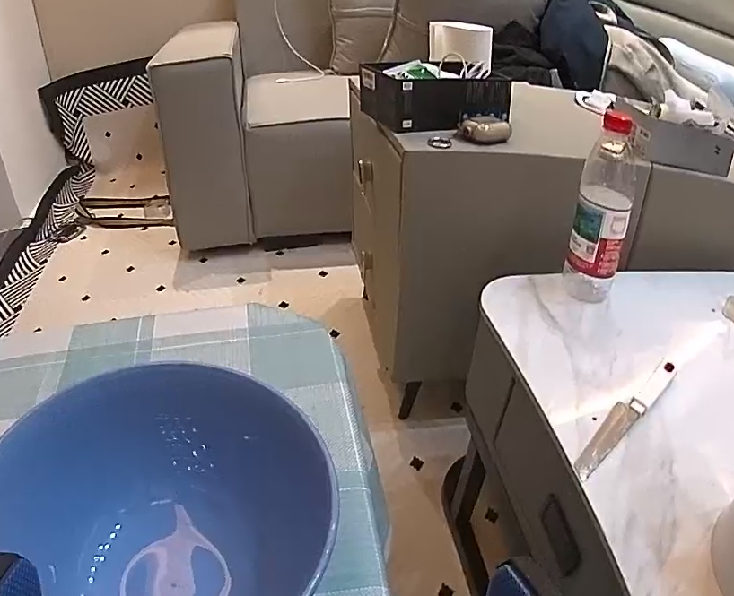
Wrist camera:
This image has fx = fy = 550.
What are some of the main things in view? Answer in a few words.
Bowl, bottle, sofa, cabinet, tables, knife-like tool, paper roll
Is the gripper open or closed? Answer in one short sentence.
The gripper is open, with its two fingers spread apart.
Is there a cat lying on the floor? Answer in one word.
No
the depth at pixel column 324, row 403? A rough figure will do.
Approximately 36 cm.
